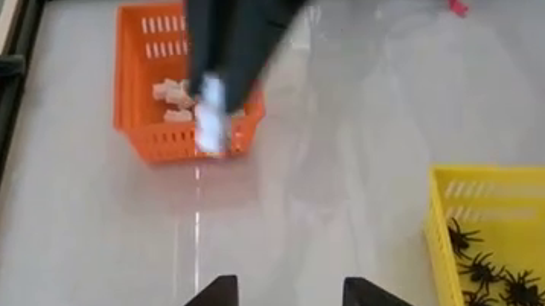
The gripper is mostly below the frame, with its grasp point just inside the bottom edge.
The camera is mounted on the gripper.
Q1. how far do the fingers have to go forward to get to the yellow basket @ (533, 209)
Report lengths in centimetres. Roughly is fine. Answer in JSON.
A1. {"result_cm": 25}

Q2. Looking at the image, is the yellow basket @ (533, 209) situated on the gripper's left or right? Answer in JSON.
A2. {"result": "right"}

